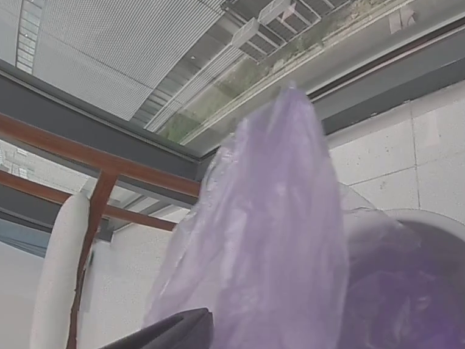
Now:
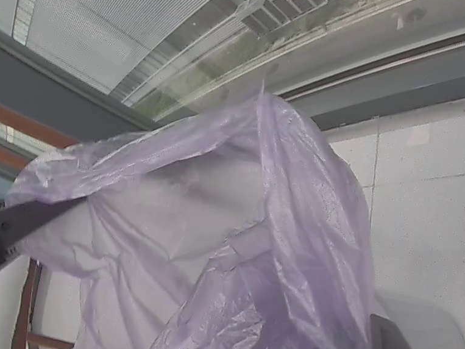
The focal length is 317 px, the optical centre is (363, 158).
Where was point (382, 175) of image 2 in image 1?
[422, 154]
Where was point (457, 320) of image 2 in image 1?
out of view
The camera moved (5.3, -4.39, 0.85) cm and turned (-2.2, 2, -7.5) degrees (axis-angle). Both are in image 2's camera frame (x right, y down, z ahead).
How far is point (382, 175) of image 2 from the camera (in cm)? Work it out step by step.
Match in image 1: (422, 154)
Lens distortion: small
With the camera's turn undone = (422, 154) rotated by (2.2, -2, 7.5) degrees = (412, 149)
Parallax in x = 412 − 382 = 30 px
Pixels from centre = 412 − 363 = 49 px
Depth = (focal length × move right − pixels from centre × move ahead) ÷ parallax = (317 × 5.3 − 49 × 0.85) ÷ 30 = (1680.1 − 41.65) ÷ 30 = 1638.45 ÷ 30 = 54.6 cm
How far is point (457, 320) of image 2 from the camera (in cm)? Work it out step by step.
Match in image 1: out of view, so can't triangulate
Estimated depth ≈ 38.1 cm
